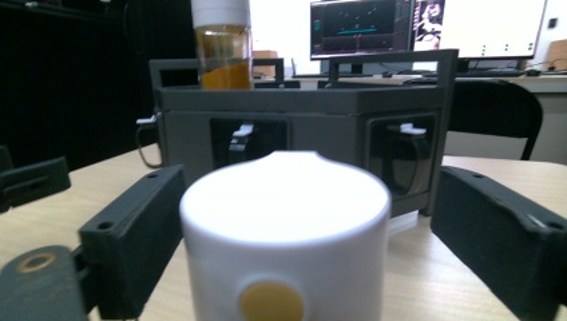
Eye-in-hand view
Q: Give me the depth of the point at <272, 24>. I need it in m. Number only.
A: 3.971
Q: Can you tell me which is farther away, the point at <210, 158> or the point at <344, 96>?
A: point at <210, 158>
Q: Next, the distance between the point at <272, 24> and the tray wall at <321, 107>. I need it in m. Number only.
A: 4.163
